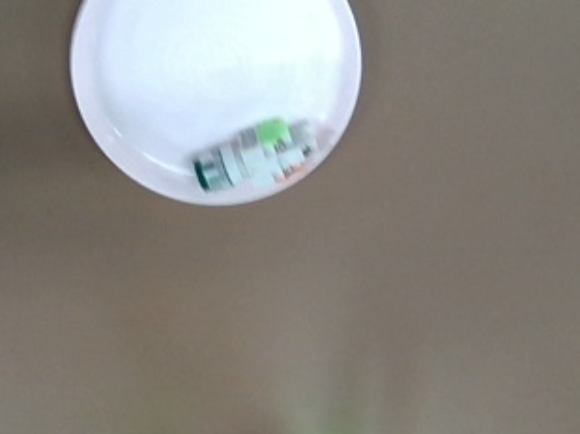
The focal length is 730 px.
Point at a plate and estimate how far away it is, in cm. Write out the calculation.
Pixel: (216, 32)
Endpoints: (70, 61), (360, 61)
Size in pixels = 360 - 70 = 290 px
True size ~ 18.5 cm
Depth = focal length * true size / size in pixels = 730 * 18.5 / 290 = 46.6 cm
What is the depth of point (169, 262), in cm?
56.1
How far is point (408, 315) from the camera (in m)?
0.607
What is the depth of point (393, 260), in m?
0.575
